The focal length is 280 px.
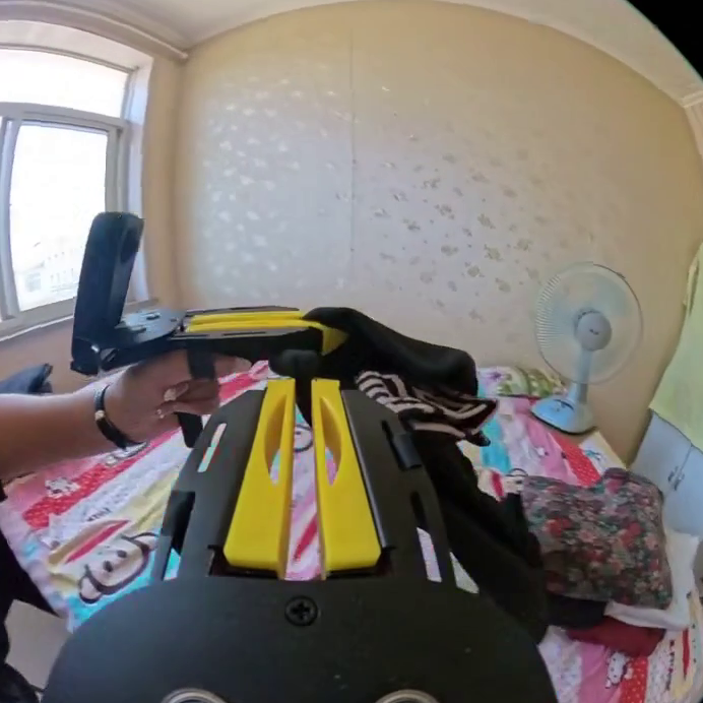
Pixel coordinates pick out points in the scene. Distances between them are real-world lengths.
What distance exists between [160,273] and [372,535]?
213.1 cm

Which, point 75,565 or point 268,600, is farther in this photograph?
point 75,565

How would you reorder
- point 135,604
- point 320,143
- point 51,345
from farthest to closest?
point 320,143, point 51,345, point 135,604

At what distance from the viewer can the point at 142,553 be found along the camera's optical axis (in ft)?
1.111

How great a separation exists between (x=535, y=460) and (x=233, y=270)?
6.059 feet

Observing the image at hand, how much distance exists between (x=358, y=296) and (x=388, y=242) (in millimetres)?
336

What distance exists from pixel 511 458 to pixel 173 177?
2.505m

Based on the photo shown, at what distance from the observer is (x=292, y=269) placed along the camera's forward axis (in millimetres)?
1631

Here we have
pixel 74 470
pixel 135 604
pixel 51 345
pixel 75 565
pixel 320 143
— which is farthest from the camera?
pixel 320 143

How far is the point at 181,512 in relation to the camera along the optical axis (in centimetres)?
5.6

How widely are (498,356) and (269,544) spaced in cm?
164.2

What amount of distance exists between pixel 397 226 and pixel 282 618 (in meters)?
1.601

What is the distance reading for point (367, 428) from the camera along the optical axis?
3.62 inches

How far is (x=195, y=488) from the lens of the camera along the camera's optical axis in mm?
62

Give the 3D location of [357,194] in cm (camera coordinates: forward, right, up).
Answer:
(144.5, 5.6, 84.8)

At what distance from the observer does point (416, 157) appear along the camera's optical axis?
1.326 metres

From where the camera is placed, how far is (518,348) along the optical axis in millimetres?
1437

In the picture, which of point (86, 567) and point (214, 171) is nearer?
point (86, 567)

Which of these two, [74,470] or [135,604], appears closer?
[135,604]

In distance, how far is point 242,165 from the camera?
4.942 feet

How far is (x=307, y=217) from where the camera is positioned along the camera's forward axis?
153.2 cm

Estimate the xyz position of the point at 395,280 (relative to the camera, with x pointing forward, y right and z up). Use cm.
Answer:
(152.4, 24.1, 37.8)

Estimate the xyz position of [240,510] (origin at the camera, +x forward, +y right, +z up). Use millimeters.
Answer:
(60, -27, -39)
